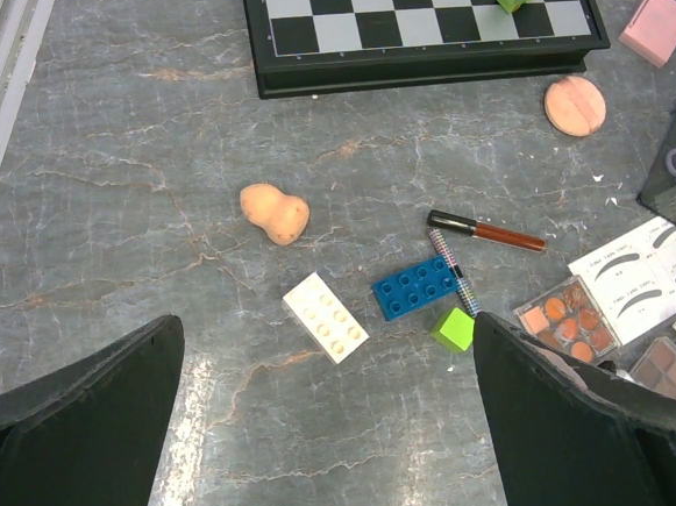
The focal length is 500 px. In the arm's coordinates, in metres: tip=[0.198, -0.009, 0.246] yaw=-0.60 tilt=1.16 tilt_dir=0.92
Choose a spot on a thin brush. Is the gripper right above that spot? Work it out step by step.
Thin brush: at (439, 243)
Where the gripper would land: (289, 372)
Gap right in the image: about 0.122 m
Gap up in the image: about 0.104 m
Image right, in the arm's axes = (cos(yaw), sin(yaw)) = (cos(-0.60), sin(-0.60)) = (0.825, -0.565)
Image up, in the arm's axes = (-sin(yaw), cos(yaw)) = (0.565, 0.825)
Move = gap right * image right + gap up * image up = 0.122 * (0.825, -0.565) + 0.104 * (0.565, 0.825) = (0.159, 0.017) m
Goal = tip + move = (0.198, -0.009) + (0.159, 0.017) = (0.357, 0.008) m
Length of the move = sqrt(0.159^2 + 0.017^2) = 0.160 m
Lined up (within 0.02 m)? 0.160 >= 0.02, so no
